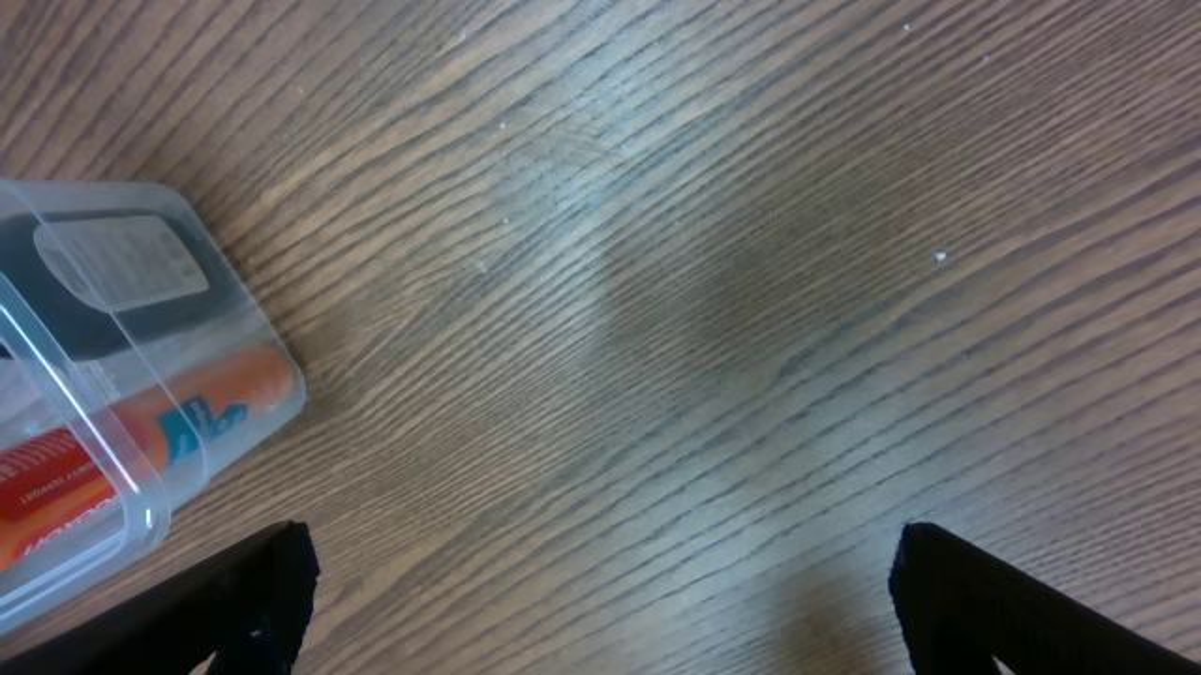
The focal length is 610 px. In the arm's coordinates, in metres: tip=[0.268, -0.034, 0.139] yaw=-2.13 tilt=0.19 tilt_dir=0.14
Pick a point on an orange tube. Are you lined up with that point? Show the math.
Orange tube: at (57, 490)
Where the gripper would land: (644, 318)
Offset right in the image ≈ -0.161 m
Offset up in the image ≈ -0.031 m
Image right, in the arm's axes = (cos(yaw), sin(yaw)) = (cos(-2.13), sin(-2.13)) = (-0.531, -0.848)
Image up, in the arm's axes = (-sin(yaw), cos(yaw)) = (0.848, -0.531)
Move = offset right · image right + offset up · image up = -0.161 · (-0.531, -0.848) + (-0.031) · (0.848, -0.531) = (0.059, 0.153) m
Target = tip + move = (0.268, -0.034) + (0.059, 0.153) = (0.327, 0.119) m
Distance to move = √(0.059² + 0.153²) = 0.164 m
Lined up (within 0.02 m)? 0.164 ≥ 0.02, so no
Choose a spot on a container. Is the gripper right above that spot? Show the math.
Container: at (152, 381)
Where the gripper would land: (644, 318)
Offset right in the image ≈ -0.159 m
Offset up in the image ≈ -0.011 m
Image right, in the arm's axes = (cos(yaw), sin(yaw)) = (cos(-2.13), sin(-2.13)) = (-0.531, -0.848)
Image up, in the arm's axes = (-sin(yaw), cos(yaw)) = (0.848, -0.531)
Move = offset right · image right + offset up · image up = -0.159 · (-0.531, -0.848) + (-0.011) · (0.848, -0.531) = (0.075, 0.141) m
Target = tip + move = (0.268, -0.034) + (0.075, 0.141) = (0.343, 0.107) m
Distance to move = √(0.075² + 0.141²) = 0.160 m
Lined up (within 0.02 m)? 0.160 ≥ 0.02, so no
